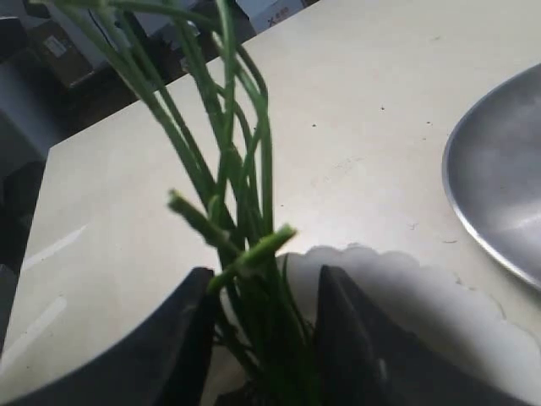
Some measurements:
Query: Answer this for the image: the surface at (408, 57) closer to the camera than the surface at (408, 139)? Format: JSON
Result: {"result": false}
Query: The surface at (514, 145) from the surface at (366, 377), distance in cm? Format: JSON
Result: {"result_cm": 25}
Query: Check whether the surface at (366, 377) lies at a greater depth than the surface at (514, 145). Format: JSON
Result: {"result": false}
